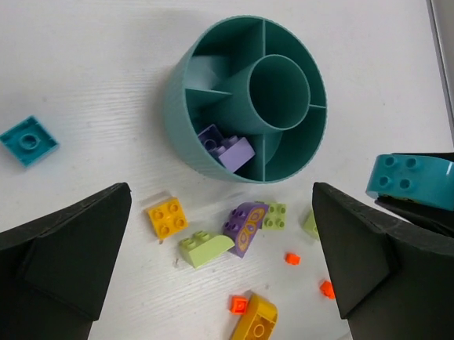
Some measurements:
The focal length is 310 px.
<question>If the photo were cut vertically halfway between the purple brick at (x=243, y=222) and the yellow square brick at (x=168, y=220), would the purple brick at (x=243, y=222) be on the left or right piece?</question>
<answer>right</answer>
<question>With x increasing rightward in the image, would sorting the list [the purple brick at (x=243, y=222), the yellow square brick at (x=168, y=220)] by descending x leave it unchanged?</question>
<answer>yes</answer>
